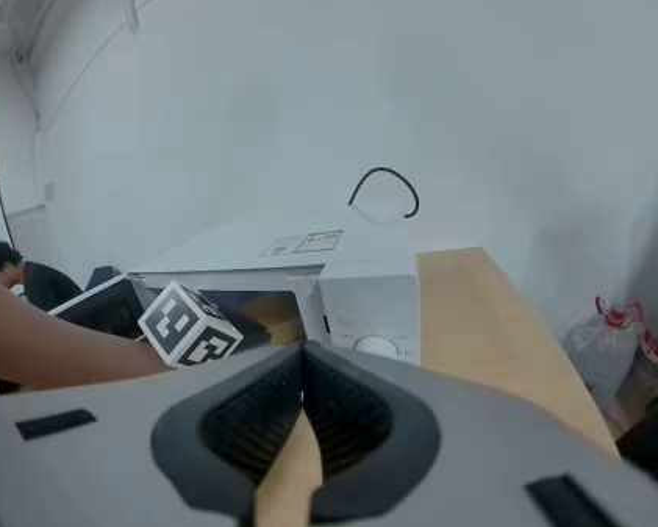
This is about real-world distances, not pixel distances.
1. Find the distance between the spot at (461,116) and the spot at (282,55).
Between the spot at (461,116) and the spot at (282,55), the distance is 58.6 centimetres.
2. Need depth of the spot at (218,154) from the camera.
The estimated depth of the spot at (218,154) from the camera is 75.0 centimetres.
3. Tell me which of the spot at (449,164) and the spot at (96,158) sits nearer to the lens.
Depth-wise, of the spot at (449,164) and the spot at (96,158), the nearer is the spot at (449,164).
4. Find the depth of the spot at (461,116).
The camera depth at the spot at (461,116) is 55.1 centimetres.
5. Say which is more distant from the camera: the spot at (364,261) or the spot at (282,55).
Comparing the spot at (364,261) with the spot at (282,55), the object at greater depth is the spot at (282,55).
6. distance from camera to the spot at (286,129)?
The spot at (286,129) lies at roughly 66.7 centimetres from the camera.
